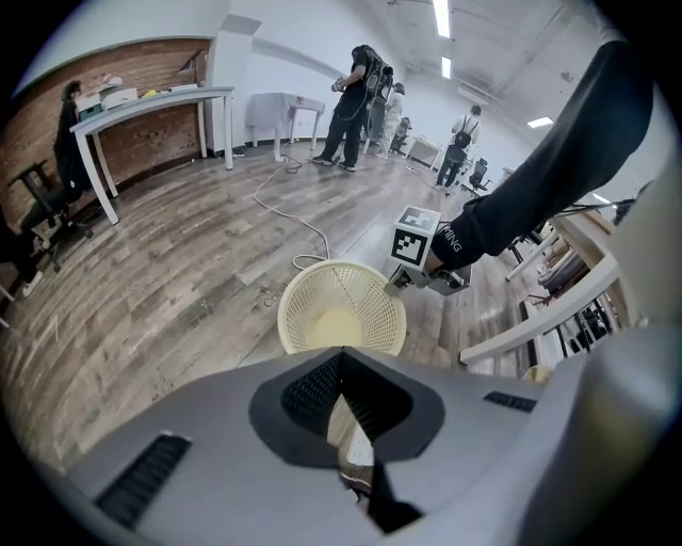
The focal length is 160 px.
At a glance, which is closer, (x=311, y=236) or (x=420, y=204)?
(x=311, y=236)

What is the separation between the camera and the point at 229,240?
0.695 m

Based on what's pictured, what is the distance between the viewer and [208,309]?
0.474 metres

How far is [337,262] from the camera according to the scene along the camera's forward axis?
15.51 inches

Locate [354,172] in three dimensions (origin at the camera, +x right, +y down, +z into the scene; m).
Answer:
(0.167, -1.215, 1.834)

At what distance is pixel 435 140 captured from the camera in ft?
13.063

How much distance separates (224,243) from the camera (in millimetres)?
674

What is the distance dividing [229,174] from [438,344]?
191.4cm

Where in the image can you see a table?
(149, 106)

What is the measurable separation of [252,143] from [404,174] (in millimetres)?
2577

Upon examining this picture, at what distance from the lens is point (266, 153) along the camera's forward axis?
5.522 ft

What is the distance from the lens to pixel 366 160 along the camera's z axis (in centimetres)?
251.8

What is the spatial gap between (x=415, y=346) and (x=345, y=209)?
974 mm

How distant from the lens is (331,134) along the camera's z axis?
1.565 metres

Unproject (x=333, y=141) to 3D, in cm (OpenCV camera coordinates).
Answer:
(-9.5, -151.1, 160.5)

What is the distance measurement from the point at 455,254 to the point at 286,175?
60.57 inches

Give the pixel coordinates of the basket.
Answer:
(341, 309)

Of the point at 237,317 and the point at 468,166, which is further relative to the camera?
the point at 468,166

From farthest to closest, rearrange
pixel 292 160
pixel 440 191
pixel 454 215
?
1. pixel 440 191
2. pixel 454 215
3. pixel 292 160
